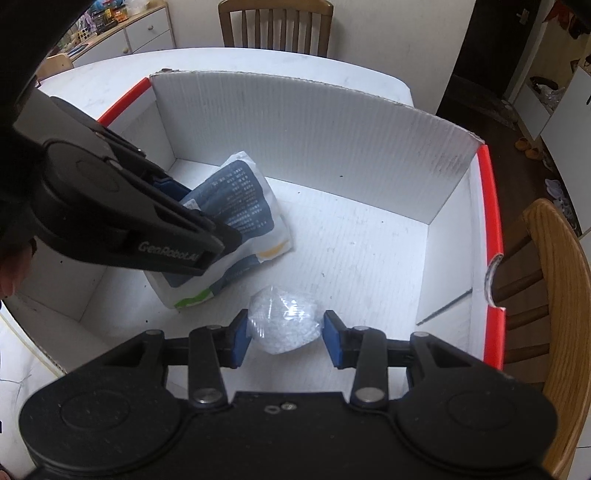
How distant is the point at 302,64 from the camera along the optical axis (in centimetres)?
39.1

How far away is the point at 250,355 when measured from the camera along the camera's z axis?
18.7 centimetres

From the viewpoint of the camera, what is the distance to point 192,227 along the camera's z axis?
0.110 metres

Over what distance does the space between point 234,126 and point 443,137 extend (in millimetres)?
169

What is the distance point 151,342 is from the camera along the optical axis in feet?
0.260

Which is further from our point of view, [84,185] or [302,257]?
[302,257]

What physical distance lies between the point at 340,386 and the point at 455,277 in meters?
0.109

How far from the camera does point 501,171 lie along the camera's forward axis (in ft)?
4.519

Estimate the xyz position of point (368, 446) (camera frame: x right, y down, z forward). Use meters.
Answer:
(0.015, 0.037, 0.042)

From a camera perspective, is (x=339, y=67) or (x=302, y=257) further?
(x=339, y=67)

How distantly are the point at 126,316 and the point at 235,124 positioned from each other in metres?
0.188

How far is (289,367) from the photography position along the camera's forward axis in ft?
0.603

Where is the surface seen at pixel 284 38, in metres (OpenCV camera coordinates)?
(-0.024, -0.881, 0.885)

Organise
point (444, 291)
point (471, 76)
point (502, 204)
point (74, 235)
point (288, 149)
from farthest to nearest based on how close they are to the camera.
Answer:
point (471, 76), point (502, 204), point (288, 149), point (444, 291), point (74, 235)

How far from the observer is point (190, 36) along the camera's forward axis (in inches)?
37.69

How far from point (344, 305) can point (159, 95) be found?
0.802 ft

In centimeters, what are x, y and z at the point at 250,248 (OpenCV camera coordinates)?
(-3.0, -0.3, 20.6)

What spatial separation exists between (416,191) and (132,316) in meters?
0.260

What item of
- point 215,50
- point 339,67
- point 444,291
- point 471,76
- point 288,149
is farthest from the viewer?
point 471,76

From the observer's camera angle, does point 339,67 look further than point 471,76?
No

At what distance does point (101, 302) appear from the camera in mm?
200

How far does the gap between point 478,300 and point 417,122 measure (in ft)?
0.404

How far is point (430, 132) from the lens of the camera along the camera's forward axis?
0.531 ft
